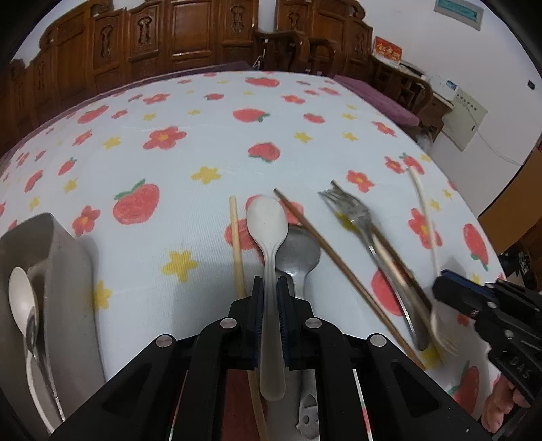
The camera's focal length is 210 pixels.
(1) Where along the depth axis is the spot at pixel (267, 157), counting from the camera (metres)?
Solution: 0.214 meters
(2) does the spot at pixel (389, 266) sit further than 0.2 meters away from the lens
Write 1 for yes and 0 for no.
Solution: 0
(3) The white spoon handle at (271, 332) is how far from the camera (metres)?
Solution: 0.113 meters
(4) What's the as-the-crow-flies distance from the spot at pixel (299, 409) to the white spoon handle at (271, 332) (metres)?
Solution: 0.057 meters
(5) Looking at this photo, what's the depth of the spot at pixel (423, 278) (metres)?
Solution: 0.157 meters
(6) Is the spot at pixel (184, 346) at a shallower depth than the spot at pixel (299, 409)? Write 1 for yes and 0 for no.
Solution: 1
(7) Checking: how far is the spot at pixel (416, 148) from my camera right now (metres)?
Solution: 0.317 meters
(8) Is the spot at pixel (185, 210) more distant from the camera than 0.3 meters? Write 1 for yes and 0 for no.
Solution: 0
